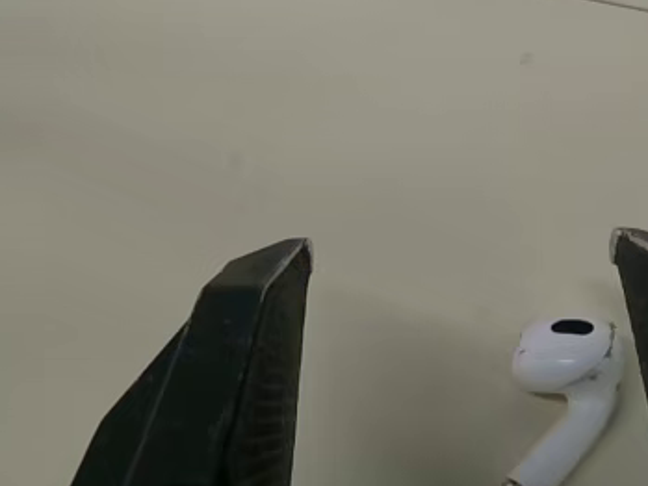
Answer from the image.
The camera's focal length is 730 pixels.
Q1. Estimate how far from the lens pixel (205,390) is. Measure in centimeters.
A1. From the lens, pixel (205,390) is about 6.8 centimeters away.

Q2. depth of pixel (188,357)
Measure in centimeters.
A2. Relative to the camera, pixel (188,357) sits at a depth of 7.1 centimeters.

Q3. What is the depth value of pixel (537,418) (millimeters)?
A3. The distance between the lens and pixel (537,418) is 110 millimeters.

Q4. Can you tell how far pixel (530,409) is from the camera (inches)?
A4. Pixel (530,409) is at a depth of 4.4 inches.

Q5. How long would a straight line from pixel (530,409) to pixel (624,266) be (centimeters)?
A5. Measured point to point, pixel (530,409) and pixel (624,266) are 2.7 centimeters apart.

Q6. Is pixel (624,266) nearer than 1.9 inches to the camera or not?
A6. Nope

